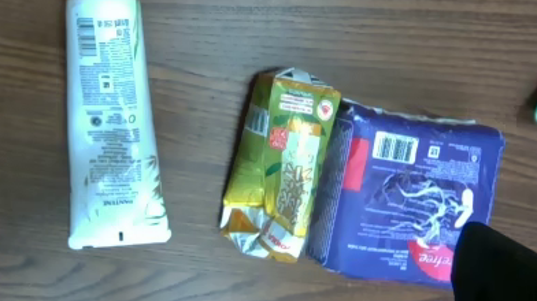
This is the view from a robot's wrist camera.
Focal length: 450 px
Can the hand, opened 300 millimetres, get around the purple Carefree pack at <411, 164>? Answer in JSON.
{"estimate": true}
